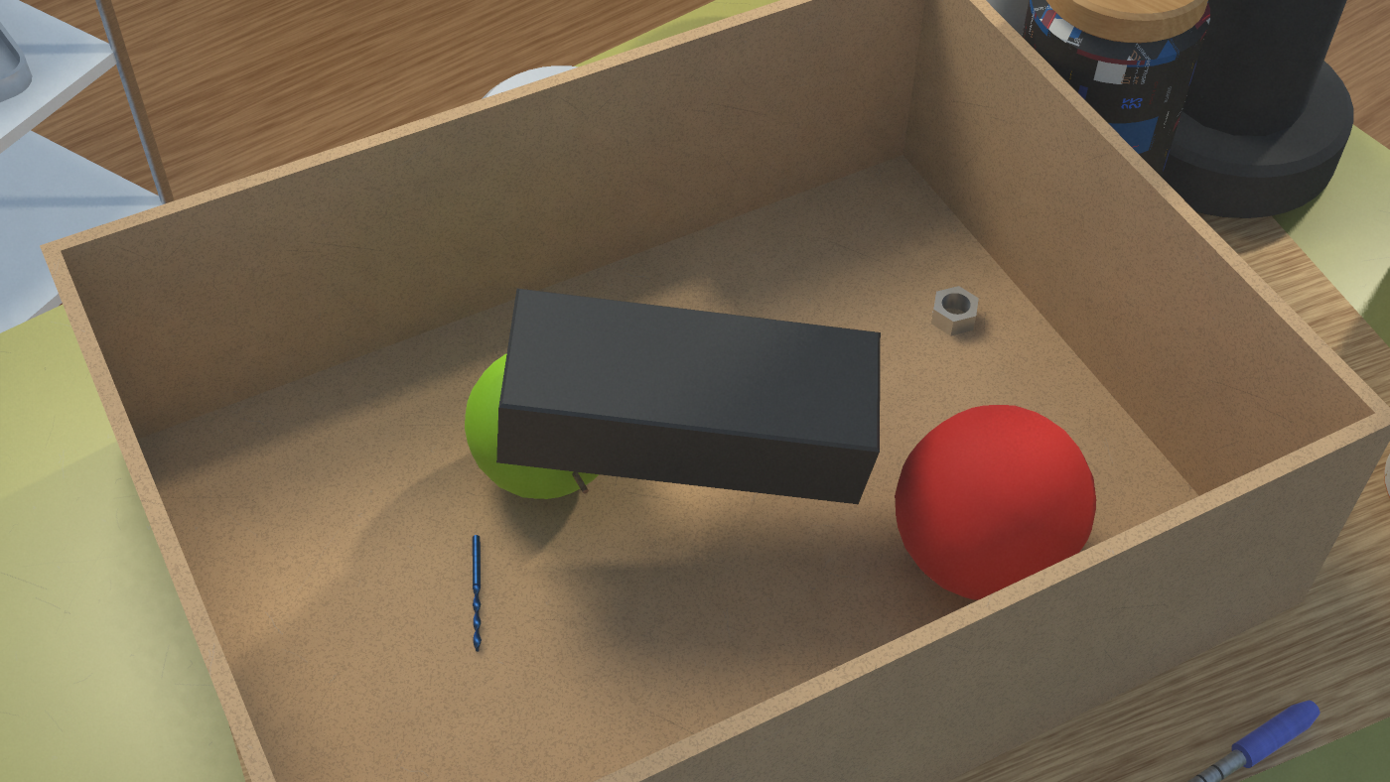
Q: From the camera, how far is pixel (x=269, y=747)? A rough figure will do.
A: 25 in.
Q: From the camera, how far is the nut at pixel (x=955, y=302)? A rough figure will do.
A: 31 in.
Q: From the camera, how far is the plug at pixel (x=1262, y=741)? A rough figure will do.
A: 25 in.
